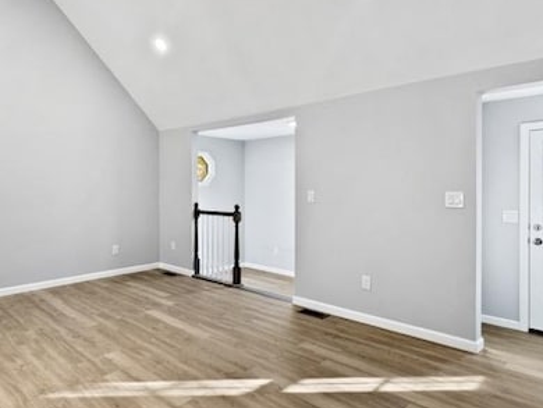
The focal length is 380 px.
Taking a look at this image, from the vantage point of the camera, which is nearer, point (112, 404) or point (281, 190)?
point (112, 404)

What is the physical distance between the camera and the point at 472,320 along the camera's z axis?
3327mm

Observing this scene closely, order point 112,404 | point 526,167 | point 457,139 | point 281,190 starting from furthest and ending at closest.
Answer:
1. point 281,190
2. point 526,167
3. point 457,139
4. point 112,404

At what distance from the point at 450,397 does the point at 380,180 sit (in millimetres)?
1814

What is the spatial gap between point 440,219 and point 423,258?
14.4 inches

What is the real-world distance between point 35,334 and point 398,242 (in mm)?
3359

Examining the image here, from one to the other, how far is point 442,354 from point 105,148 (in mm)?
4542

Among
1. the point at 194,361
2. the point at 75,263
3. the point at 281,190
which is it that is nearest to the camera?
the point at 194,361

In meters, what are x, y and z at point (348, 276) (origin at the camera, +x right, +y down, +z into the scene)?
(0.72, 0.71, 3.94)

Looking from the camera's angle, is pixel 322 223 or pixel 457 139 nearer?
pixel 457 139

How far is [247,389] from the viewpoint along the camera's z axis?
8.15 ft

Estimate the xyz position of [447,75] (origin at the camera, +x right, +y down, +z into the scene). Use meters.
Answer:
(1.40, -1.06, 3.33)

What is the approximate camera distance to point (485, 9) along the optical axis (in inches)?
110

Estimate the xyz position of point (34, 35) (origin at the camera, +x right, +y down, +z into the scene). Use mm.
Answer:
(-2959, -2103, 4212)

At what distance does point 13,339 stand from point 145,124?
140 inches

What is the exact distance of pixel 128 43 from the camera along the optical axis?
4411mm

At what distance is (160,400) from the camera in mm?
2268

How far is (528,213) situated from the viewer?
4.01 m

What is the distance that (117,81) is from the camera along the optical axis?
16.8 ft

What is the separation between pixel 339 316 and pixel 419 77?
236 cm

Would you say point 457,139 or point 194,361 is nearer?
point 194,361

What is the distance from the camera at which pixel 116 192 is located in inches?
205

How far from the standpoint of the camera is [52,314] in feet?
11.8
